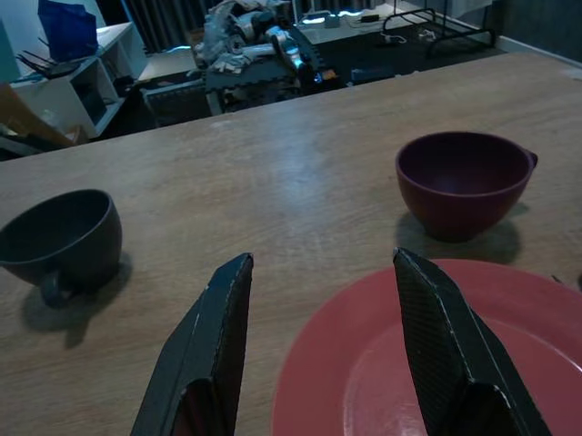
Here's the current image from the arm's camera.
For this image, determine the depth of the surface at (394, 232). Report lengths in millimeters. The surface at (394, 232) sits about 328 mm away.
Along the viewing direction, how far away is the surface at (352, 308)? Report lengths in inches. I'd say 9.9 in.
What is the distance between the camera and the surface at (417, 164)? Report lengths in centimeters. I'd say 32.7 cm.
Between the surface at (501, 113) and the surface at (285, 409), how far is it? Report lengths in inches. approx 17.1 in
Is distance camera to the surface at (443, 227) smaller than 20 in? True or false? true
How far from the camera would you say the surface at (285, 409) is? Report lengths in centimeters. 20.8 cm, roughly.
